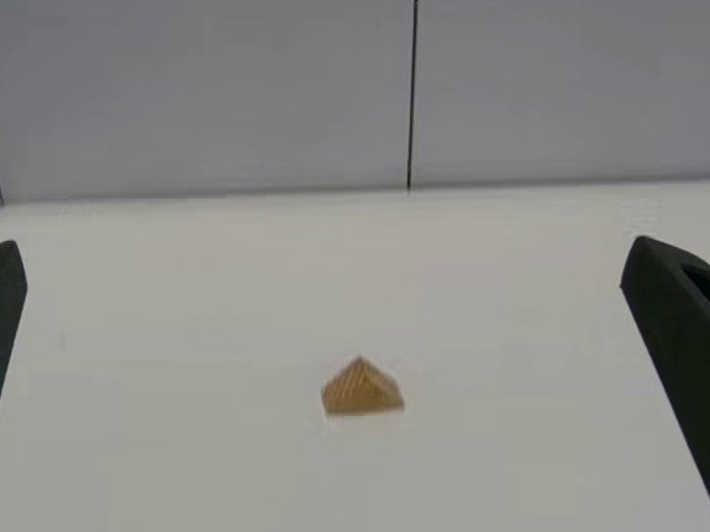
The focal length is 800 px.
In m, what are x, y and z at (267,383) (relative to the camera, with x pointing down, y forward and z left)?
(0.075, 0.505, 0.057)

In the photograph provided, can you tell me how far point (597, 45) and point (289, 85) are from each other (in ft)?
0.88

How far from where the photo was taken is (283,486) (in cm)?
42.6

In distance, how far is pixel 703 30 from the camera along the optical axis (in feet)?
2.37

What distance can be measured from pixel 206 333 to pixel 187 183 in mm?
248

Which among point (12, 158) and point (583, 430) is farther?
point (12, 158)

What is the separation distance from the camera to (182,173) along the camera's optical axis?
0.75m

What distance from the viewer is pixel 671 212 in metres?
0.72

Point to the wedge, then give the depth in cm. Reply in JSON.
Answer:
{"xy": [362, 389], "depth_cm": 47.9}

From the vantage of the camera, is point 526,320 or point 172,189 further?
point 172,189

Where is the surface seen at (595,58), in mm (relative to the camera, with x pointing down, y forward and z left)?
(-181, 727, -208)

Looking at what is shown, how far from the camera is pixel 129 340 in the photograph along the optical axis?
1.791ft

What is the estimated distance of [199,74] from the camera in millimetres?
707

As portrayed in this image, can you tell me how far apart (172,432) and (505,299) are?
266 mm

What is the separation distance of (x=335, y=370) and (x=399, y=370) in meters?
0.04

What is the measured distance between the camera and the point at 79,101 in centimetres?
71.2

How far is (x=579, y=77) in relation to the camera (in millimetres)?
734

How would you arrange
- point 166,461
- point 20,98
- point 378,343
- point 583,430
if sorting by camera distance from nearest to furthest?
point 166,461 < point 583,430 < point 378,343 < point 20,98
